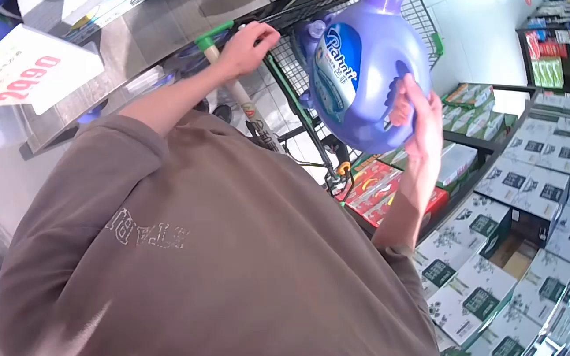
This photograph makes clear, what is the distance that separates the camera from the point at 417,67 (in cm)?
29.8

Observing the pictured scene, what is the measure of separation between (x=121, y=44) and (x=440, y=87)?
6.448ft

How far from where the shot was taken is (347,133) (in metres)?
0.44

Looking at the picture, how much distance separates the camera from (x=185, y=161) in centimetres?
34.1

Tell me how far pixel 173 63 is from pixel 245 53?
0.54 meters

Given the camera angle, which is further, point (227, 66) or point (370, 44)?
point (227, 66)

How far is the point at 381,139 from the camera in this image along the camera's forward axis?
390 millimetres

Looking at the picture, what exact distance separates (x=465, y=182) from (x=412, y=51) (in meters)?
1.14

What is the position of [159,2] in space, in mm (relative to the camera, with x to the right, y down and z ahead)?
(-276, -389, 467)

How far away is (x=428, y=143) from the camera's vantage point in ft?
1.05

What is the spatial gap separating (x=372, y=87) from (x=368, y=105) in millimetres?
33

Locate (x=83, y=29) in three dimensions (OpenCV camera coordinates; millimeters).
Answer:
(-423, -305, 391)

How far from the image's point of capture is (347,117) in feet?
1.39

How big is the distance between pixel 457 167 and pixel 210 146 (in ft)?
3.94

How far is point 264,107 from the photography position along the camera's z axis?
1456 mm

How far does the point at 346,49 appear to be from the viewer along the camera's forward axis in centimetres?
36.4

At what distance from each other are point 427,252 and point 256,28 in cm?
91.6

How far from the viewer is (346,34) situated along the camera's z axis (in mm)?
353

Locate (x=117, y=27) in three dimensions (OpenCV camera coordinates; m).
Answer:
(-0.374, -0.332, 0.454)
